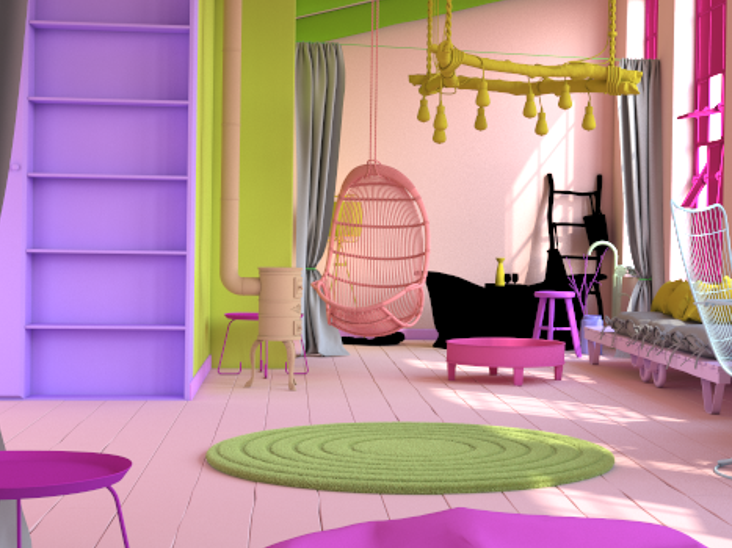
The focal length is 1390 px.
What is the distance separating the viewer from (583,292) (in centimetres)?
1319

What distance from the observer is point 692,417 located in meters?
8.18

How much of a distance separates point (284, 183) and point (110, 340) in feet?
8.16

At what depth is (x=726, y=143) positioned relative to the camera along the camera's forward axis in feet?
34.8

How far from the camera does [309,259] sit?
12356mm

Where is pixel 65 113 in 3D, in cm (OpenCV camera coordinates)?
(-190, -102, 895)

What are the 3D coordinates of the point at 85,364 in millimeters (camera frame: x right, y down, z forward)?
(-1779, 572, 9003)

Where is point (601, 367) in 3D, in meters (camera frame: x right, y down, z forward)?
(1.95, 0.77, 11.45)

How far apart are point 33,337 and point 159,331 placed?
78cm

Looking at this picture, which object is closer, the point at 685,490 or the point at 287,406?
the point at 685,490

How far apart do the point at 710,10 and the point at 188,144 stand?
5266mm

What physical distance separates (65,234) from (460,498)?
428cm

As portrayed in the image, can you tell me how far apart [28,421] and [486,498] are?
3199 millimetres

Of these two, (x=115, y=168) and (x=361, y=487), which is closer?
(x=361, y=487)

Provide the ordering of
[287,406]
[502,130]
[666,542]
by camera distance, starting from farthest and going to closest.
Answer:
[502,130], [287,406], [666,542]

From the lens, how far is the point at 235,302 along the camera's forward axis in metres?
11.0

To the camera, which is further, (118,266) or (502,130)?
(502,130)

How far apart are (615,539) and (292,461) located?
3.40 metres

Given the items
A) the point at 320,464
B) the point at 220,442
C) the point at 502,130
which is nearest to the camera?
the point at 320,464

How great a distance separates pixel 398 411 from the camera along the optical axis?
27.5 feet

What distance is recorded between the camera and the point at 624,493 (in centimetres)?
567

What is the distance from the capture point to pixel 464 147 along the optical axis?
14.3 meters

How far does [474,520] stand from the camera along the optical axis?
2.70 m
